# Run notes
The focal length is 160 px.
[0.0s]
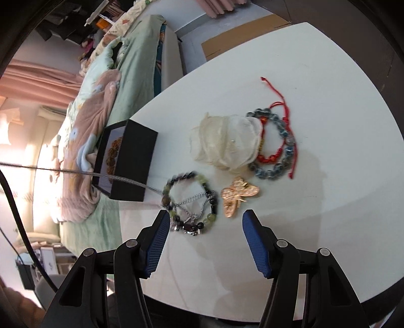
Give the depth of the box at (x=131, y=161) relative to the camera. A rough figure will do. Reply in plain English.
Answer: Looks like 207 millimetres.
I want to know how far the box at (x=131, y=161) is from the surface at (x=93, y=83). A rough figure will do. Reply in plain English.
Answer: That's roughly 735 millimetres.
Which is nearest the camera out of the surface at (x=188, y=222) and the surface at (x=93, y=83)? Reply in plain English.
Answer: the surface at (x=188, y=222)
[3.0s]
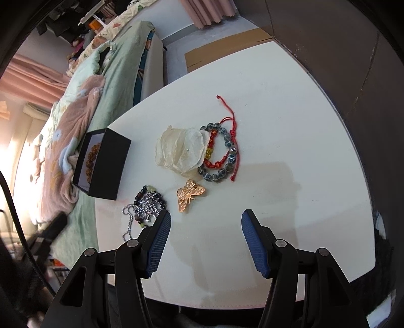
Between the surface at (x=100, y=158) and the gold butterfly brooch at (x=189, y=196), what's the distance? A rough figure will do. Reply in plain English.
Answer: About 160 millimetres.
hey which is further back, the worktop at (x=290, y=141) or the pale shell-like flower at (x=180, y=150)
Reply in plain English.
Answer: That would be the pale shell-like flower.
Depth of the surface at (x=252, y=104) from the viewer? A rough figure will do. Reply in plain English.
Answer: 176 millimetres or so.
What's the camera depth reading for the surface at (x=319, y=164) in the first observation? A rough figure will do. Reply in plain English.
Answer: 111 millimetres.
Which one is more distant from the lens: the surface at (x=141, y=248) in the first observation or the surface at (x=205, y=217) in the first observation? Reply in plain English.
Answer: The surface at (x=205, y=217) in the first observation sits farther back.
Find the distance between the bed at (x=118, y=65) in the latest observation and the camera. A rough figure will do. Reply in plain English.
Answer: Depth: 491 millimetres.
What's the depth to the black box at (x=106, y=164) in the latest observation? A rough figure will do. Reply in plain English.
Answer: 221 millimetres or so.
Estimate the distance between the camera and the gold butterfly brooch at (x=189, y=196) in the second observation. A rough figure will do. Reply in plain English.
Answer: I'd say 183 millimetres.
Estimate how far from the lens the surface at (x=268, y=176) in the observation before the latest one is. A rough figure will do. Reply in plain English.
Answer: Estimated at 134 millimetres.
